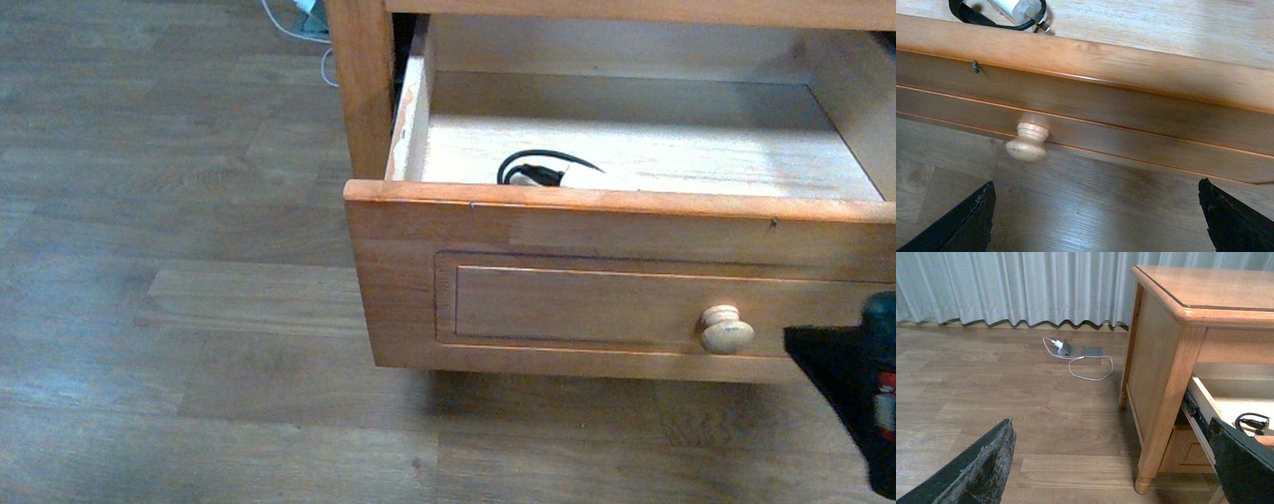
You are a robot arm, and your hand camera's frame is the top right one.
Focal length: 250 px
Along the approach axis only, how far from the fingertips to the knob at (1027, 143)?
A. 2.3 in B. 1.4 in

B.

Need to know: does aligning with the knob at (1027, 143) require a leftward move of the jaws?
A. No B. Yes

B.

